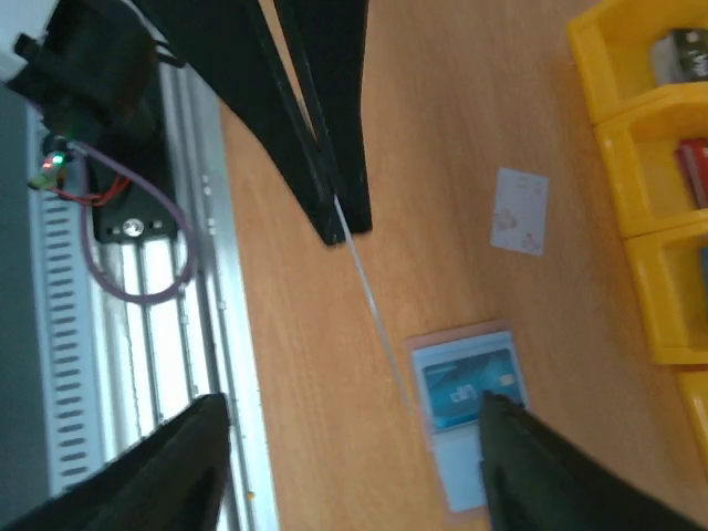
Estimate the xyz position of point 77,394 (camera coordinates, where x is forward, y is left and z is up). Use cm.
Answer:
(35.4, 22.5, -10.9)

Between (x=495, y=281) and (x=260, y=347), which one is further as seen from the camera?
(x=495, y=281)

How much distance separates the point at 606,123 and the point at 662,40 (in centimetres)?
15.1

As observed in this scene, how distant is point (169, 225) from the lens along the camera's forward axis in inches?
15.15

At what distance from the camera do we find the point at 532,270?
42.7 centimetres

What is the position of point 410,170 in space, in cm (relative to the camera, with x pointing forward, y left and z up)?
(43.3, -6.0, 9.1)

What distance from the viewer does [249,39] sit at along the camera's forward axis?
7.7 cm

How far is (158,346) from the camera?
0.373m

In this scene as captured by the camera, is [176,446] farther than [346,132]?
No

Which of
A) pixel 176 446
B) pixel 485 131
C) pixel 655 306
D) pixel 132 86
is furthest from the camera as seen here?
pixel 485 131

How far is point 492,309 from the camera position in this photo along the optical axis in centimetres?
41.4

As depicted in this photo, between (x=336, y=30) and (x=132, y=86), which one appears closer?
(x=336, y=30)

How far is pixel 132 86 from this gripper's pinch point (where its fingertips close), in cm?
29.2

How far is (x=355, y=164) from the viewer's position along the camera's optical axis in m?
0.098

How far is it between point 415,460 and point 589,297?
23.3 cm

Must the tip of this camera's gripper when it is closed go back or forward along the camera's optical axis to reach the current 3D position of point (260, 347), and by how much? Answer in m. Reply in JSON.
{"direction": "forward", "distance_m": 0.287}

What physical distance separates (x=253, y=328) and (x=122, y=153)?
18.9 cm

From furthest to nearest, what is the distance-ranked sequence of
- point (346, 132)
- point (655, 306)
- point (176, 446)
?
point (655, 306), point (346, 132), point (176, 446)

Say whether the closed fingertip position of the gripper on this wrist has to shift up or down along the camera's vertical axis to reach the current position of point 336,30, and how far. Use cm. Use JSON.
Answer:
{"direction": "up", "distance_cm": 7.7}

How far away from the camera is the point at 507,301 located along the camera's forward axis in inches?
16.44

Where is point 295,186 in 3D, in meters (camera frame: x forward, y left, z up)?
(0.096, 0.012, 0.017)

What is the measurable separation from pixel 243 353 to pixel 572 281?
12.72 inches

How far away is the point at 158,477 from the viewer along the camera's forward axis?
0.061 metres

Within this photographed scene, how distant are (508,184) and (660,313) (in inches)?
7.20

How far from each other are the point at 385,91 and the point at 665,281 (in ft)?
1.057

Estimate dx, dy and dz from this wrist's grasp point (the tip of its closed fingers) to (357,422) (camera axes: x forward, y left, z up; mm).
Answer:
(283, -5, -105)

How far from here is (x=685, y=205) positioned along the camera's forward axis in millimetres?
461
